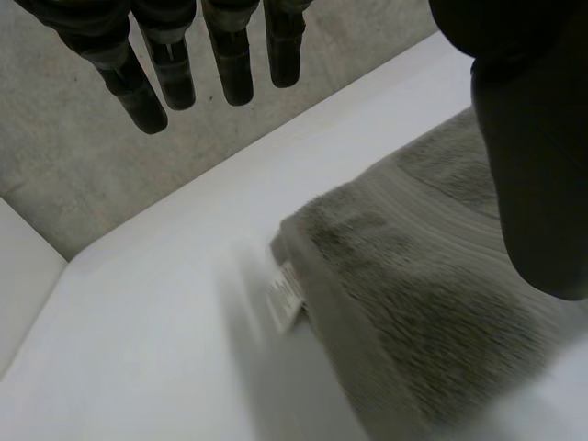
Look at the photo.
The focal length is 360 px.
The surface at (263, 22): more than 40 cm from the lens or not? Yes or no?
yes

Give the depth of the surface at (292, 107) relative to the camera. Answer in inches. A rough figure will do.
25 in

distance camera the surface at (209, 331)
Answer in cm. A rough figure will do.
25 cm

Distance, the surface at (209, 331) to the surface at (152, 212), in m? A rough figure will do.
0.39 m

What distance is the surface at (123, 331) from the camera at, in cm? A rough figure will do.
31 cm

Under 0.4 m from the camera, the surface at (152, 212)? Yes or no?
no

